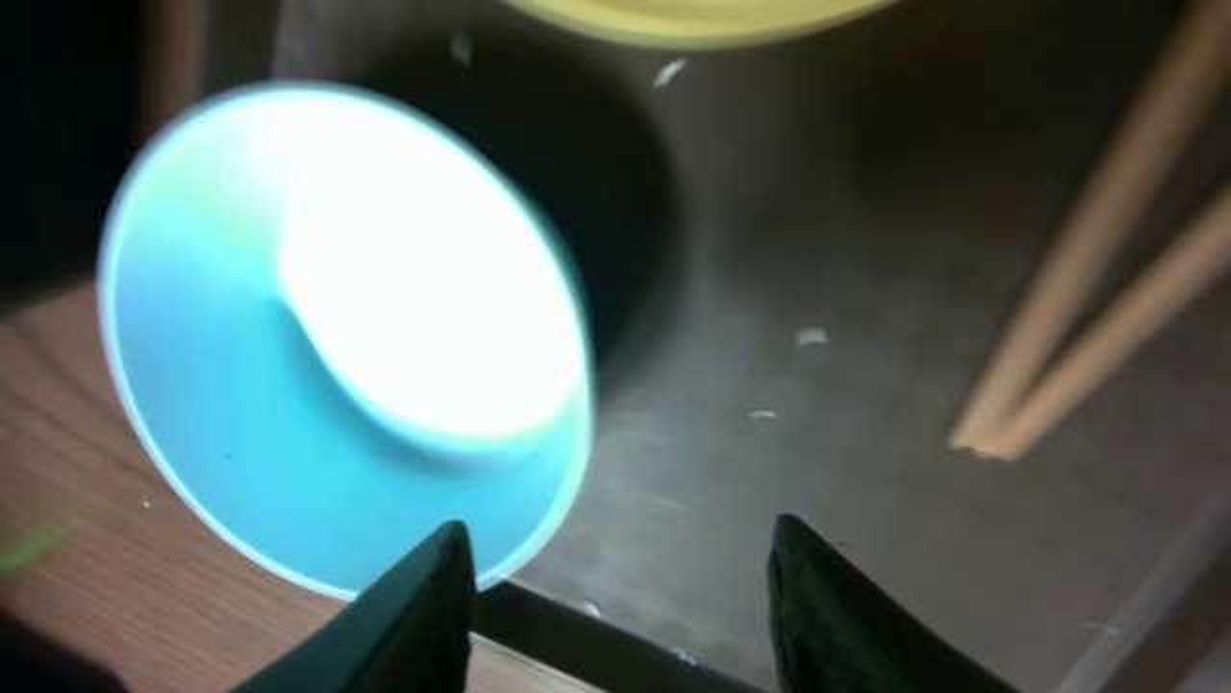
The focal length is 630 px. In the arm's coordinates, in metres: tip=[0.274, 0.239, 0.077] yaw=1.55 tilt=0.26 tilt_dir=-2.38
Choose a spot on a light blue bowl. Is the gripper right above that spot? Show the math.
Light blue bowl: at (322, 497)
Where the gripper would land: (665, 397)
Gap right in the picture ≈ -0.091 m
Gap up in the picture ≈ -0.027 m
Picture right, in the arm's axes = (cos(yaw), sin(yaw)) = (cos(1.55), sin(1.55)) = (0.021, 1.000)
Picture up, in the arm's axes = (-sin(yaw), cos(yaw)) = (-1.000, 0.021)
Move = gap right * picture right + gap up * picture up = -0.091 * (0.021, 1.000) + (-0.027) * (-1.000, 0.021) = (0.025, -0.092) m
New position = tip + move = (0.274, 0.239) + (0.025, -0.092) = (0.299, 0.147) m
Distance to move = sqrt(0.025^2 + (-0.092)^2) = 0.095 m
Lined up (within 0.02 m)? 0.095 >= 0.02, so no
